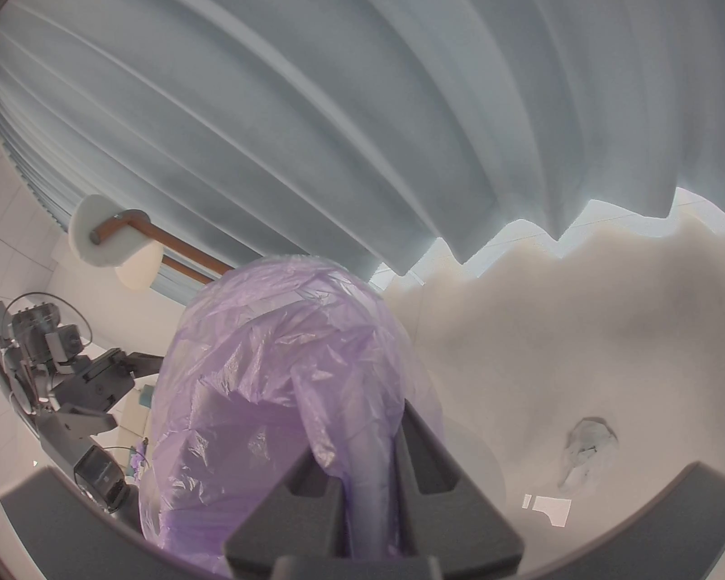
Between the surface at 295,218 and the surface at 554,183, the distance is 56.5 cm.
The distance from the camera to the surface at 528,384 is 33.5 cm.
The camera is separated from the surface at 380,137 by 30.2 cm.
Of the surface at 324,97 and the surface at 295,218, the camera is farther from the surface at 295,218.
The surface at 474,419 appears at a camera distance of 37.4 cm.
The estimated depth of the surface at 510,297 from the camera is 42.7 cm.
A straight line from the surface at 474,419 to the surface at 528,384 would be 11.7 cm long.
